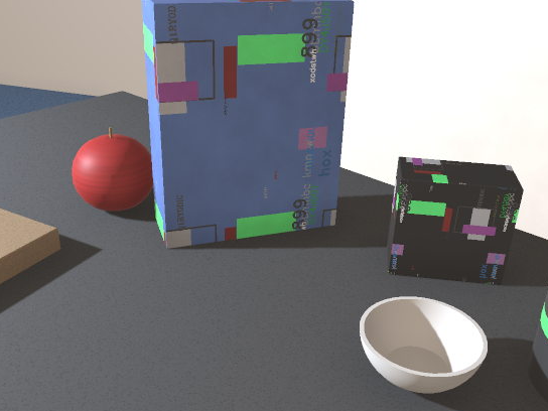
Estimate depth: the point at (444, 344). Give it in centimetres. Roughly is fine. Approximately 43 cm.
which is nearer, the point at (514, 21) or the box at (245, 110) The box at (245, 110).
What is the Euclidean distance between the point at (201, 159) and the bowl at (422, 344) (centimetres)? Roughly is fine. Approximately 23 cm.
The box at (245, 110) from the point at (220, 43), distance (centimetres)? Roughly is fine. Approximately 6 cm.
Quick one: depth of the bowl at (422, 344) (centimetres)? Roughly is fine. Approximately 43 cm.
Does the gap between the lens and the point at (168, 239) exceed 100 cm? Yes or no? No.
What is the true 3D distance from the point at (444, 344) to the point at (116, 159) (centimetres)? Roughly is fine. Approximately 33 cm.
